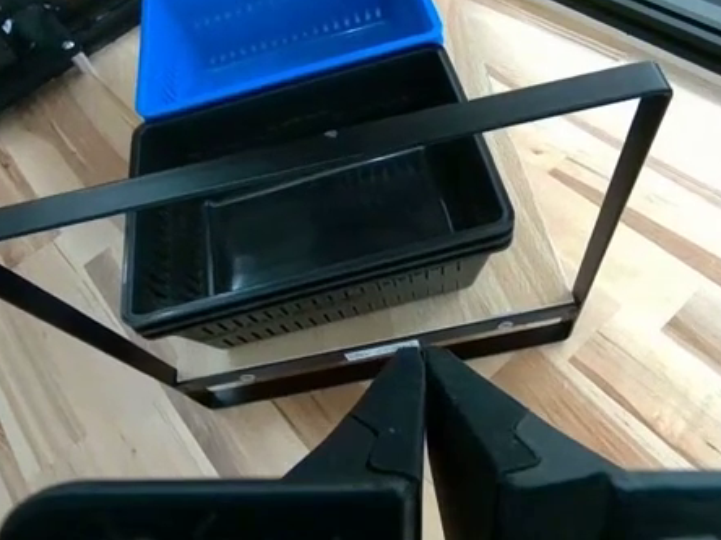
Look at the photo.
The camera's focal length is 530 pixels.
Question: which is nearer, the spot at pixel x=432, y=362 or the spot at pixel x=104, y=253
Answer in a sentence.
Answer: Of the spot at pixel x=432, y=362 and the spot at pixel x=104, y=253, the camera is closer to the spot at pixel x=432, y=362.

Question: Distance of the spot at pixel x=343, y=284 from the lens, in centimetres? Answer in a sentence.
Answer: The spot at pixel x=343, y=284 appears at a camera distance of 20.7 cm.

Question: depth of the spot at pixel x=294, y=245
(in centimetres) Answer in a sentence.
Answer: The range from the camera to the spot at pixel x=294, y=245 is 28.3 cm.

Question: Estimate the camera's range to the spot at pixel x=401, y=25. (in centimetres) Answer in a sentence.
Answer: Relative to the camera, the spot at pixel x=401, y=25 sits at a depth of 30.7 cm.

